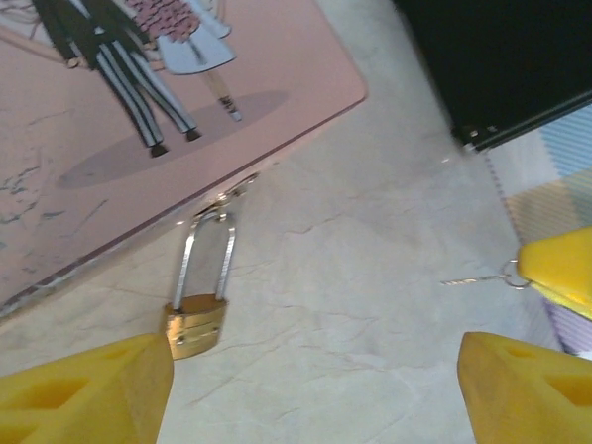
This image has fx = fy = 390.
The small brass-gold padlock at x=192, y=319 lies roughly 0.10 m from the fingertips.
